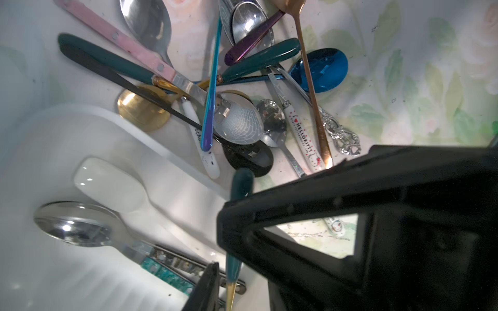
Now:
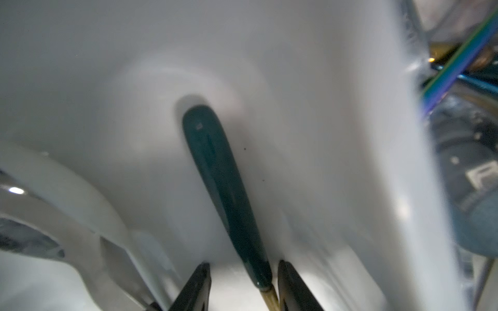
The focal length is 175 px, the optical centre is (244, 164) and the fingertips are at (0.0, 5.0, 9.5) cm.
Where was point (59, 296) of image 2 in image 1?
[110, 265]
